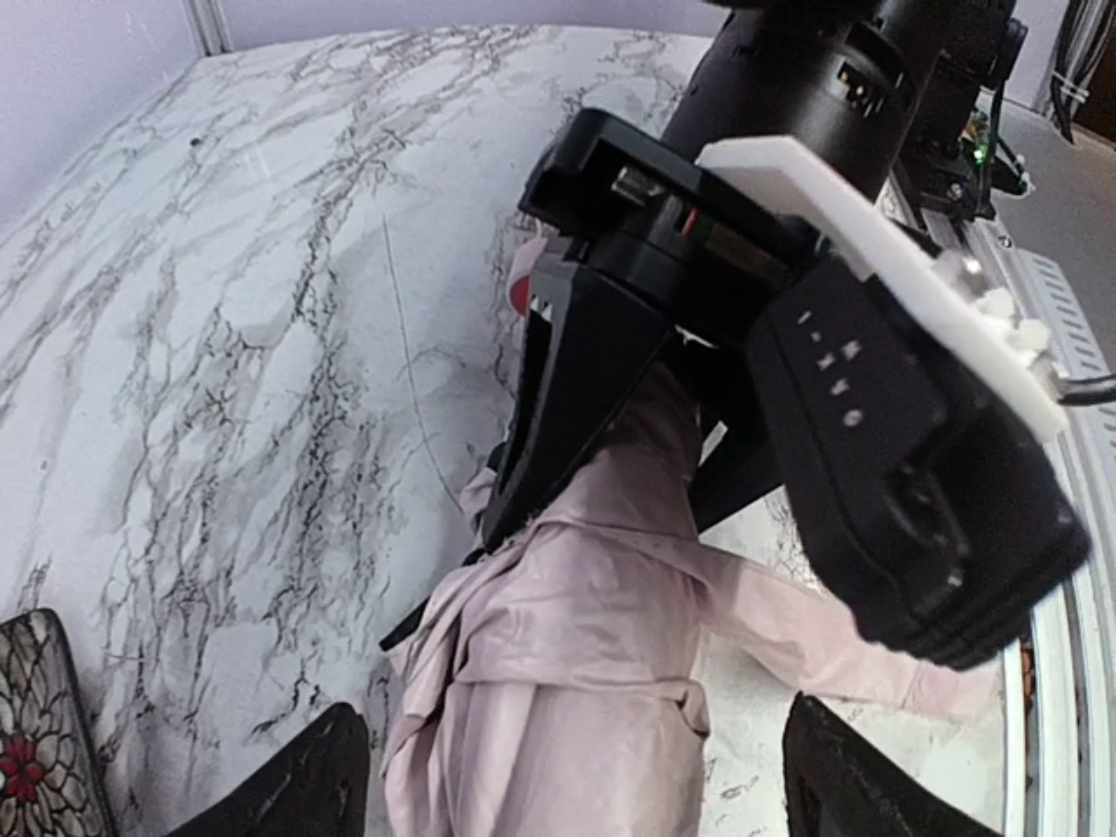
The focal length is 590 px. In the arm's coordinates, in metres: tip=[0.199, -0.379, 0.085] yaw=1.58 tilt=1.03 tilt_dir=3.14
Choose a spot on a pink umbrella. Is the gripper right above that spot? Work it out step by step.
Pink umbrella: at (558, 680)
Going straight down, the gripper lands at: (574, 736)
Error right in the picture ~ -0.003 m
Error up in the picture ~ 0.009 m
Picture right, in the arm's axes = (cos(yaw), sin(yaw)) = (cos(1.58), sin(1.58)) = (-0.009, 1.000)
Picture up, in the arm's axes = (-sin(yaw), cos(yaw)) = (-1.000, -0.009)
Move = error right * picture right + error up * picture up = -0.003 * (-0.009, 1.000) + 0.009 * (-1.000, -0.009) = (-0.009, -0.003) m
Goal = tip + move = (0.199, -0.379) + (-0.009, -0.003) = (0.190, -0.382) m
Length of the move = sqrt((-0.009)**2 + (-0.003)**2) = 0.009 m
Lined up (within 0.02 m)? 0.009 < 0.02, so yes
